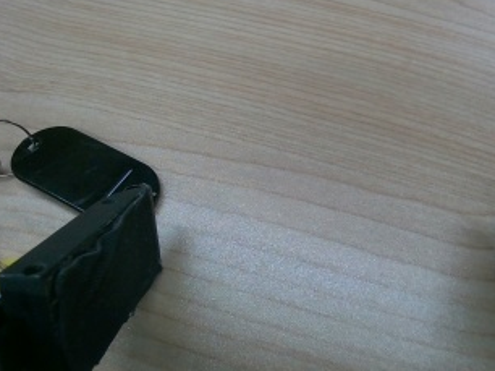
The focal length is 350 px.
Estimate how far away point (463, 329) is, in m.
0.088
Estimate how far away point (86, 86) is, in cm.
12.3
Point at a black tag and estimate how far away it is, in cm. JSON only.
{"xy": [76, 167], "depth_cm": 10.4}
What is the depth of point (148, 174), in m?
0.104
